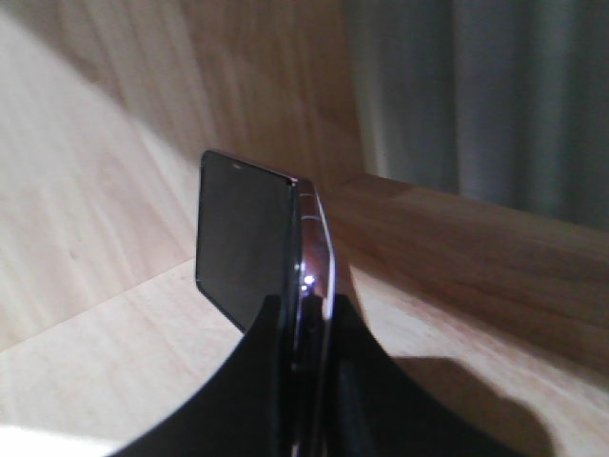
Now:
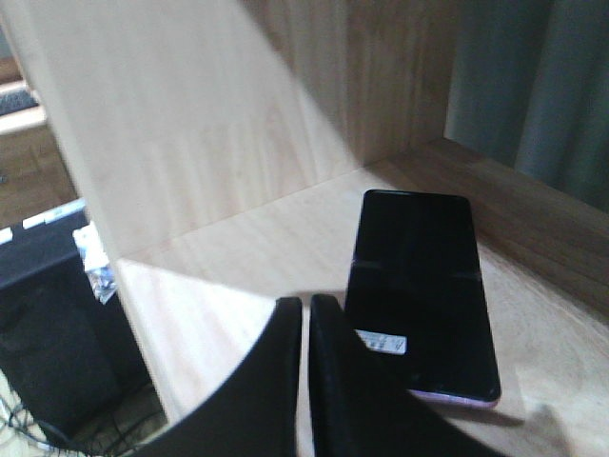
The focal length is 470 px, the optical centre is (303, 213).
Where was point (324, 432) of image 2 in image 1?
on the gripper
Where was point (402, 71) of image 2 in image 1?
[286, 98]
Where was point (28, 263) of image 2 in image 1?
out of view
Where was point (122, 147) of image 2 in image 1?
out of view
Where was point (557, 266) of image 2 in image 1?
[517, 308]
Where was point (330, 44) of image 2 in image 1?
[173, 69]
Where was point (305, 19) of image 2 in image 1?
[126, 39]
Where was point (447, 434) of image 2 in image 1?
on the gripper
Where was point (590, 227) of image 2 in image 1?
[555, 247]
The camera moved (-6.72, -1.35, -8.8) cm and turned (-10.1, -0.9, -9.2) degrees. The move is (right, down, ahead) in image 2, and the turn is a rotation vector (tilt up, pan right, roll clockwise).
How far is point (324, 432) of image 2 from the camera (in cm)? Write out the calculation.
Same point in image 1: it moves with the camera, so can't triangulate
Estimated depth ≈ 8.3 cm
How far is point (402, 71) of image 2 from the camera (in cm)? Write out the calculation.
Same point in image 1: (286, 98)
Lens distortion: small
Corrected for the turn = (286, 98) rotated by (10.1, 0.9, 9.2) degrees = (319, 5)
Disparity in x = 319 - 402 = -83 px
Pixels from centre = 319 - 303 = 16 px
Depth = (focal length * move right - pixels from centre * move ahead) / disparity = (470 * (-6.72) - 16 * (-8.8)) / (-83) = (-3158.4 - (-140.8)) / (-83) = -3017.6 / (-83) = 36.4 cm
